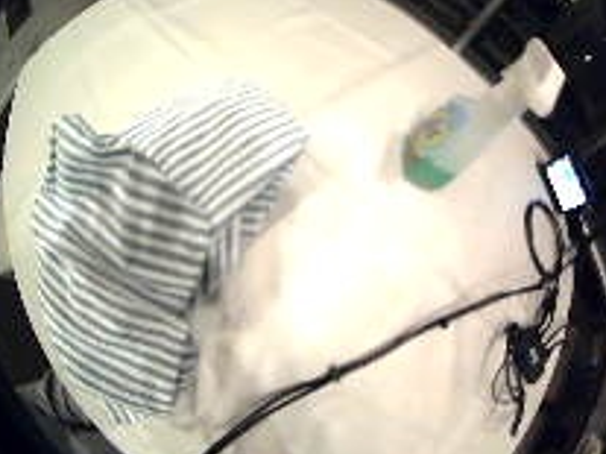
Quick one: depth of point <221, 350>? In cm, please. Digits only. -> 18.3
How far into the scene is point <279, 358>, counting from the camera? In cm, please. Digits only. -> 19.0
Range to point <165, 238>? In cm, please. Digits only. -> 15.7
how far away is point <264, 317> from the camera in this shot
In cm, please. Digits only. -> 19.6
How much distance separates the camera from point <469, 256>? In cm, please. Digits only. -> 25.0
Measure how far point <165, 238> and point <279, 358> are from each other. In cm, please. Digits only. -> 13.2
What's the range from the camera to point <235, 150>? In cm, please. Digits only. -> 19.2
